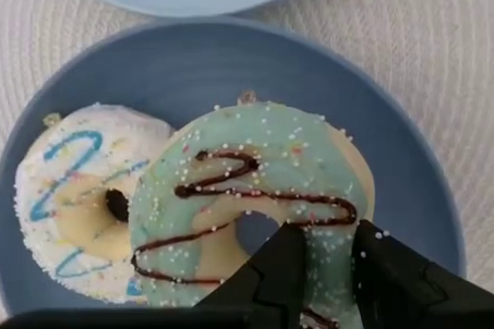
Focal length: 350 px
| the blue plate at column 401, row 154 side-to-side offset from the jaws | 3.3 centimeters right |
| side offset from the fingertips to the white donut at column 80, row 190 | 9.3 centimeters left |
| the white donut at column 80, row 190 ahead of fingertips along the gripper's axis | 3.0 centimeters |
